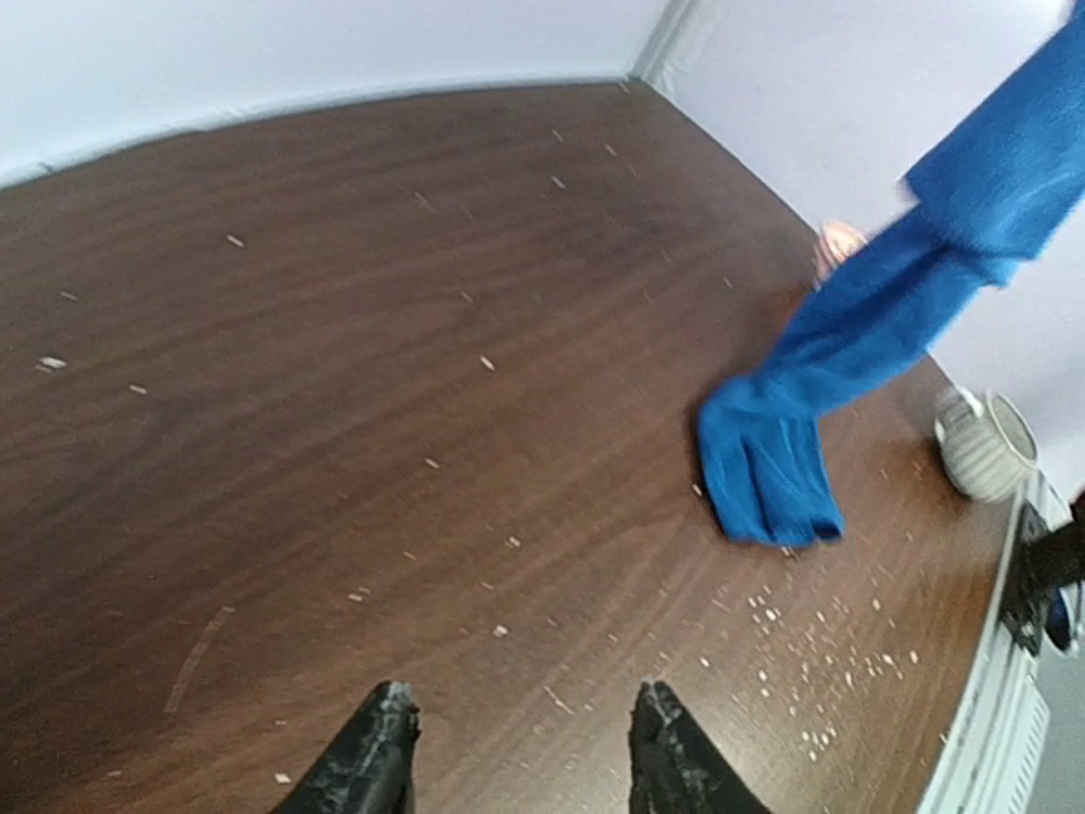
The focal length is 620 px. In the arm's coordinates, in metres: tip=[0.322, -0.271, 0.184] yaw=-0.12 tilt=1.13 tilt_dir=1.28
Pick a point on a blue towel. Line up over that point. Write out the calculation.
Blue towel: at (998, 187)
Where the gripper would land: (381, 764)
Gap right in the image: about 0.233 m
Gap up in the image: about 0.212 m
Image right, in the arm's axes = (cos(yaw), sin(yaw)) = (cos(-0.12), sin(-0.12)) = (0.993, -0.120)
Image up, in the arm's axes = (-sin(yaw), cos(yaw)) = (0.120, 0.993)
Move = gap right * image right + gap up * image up = 0.233 * (0.993, -0.120) + 0.212 * (0.120, 0.993) = (0.257, 0.183) m
Target = tip + move = (0.322, -0.271) + (0.257, 0.183) = (0.579, -0.088) m
Distance to move = sqrt(0.257^2 + 0.183^2) = 0.315 m
Already lined up (within 0.02 m)? 0.315 >= 0.02, so no
